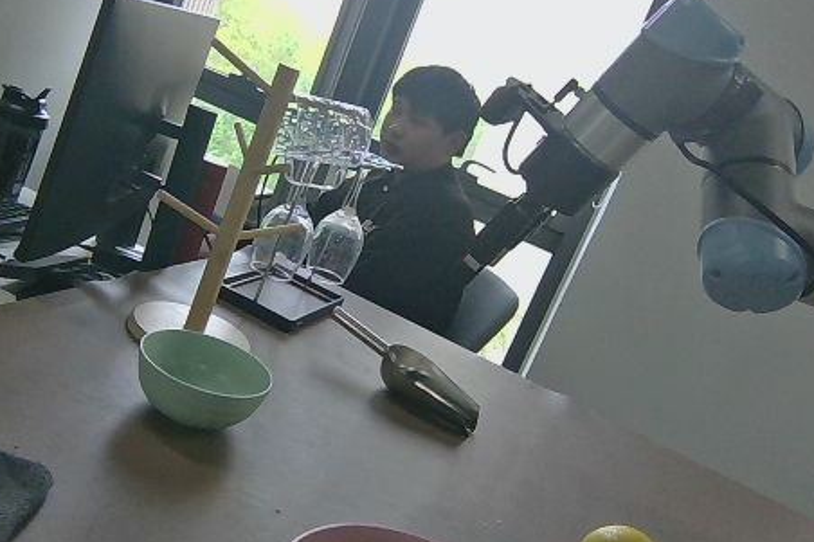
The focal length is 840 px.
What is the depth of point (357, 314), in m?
1.33
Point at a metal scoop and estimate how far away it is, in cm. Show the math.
Pixel: (427, 391)
Opposite edges: (335, 307), (470, 431)
Size in pixels = sqrt((470 - 335)**2 + (431 - 307)**2) = 183 px
Physical size ~ 24.3 cm
Depth = focal length * physical size / size in pixels = 840 * 24.3 / 183 = 111.5 cm
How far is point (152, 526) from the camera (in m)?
0.64
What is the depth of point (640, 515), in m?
1.00
